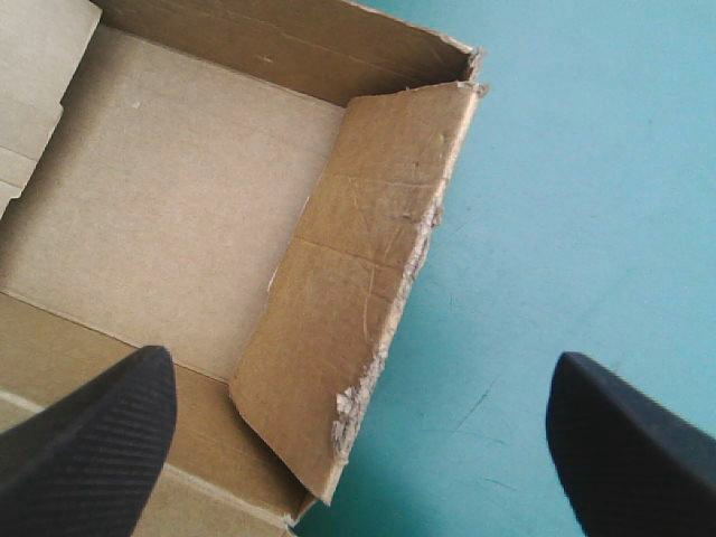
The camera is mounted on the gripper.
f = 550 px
- distance the point at (283, 247) to the tray floor at (168, 213) (inches): 2.7
- measured depth of the tray floor at (168, 213) (inches): 12.5
- closest between the point at (576, 398) and the point at (470, 328): point at (576, 398)
- viewer distance to the point at (705, 72) (inches): 13.2
- estimated depth of the point at (283, 247) (inches): 12.4
- measured depth of the point at (602, 93) (inches): 13.3
- viewer distance to the point at (511, 451) (inches): 12.3
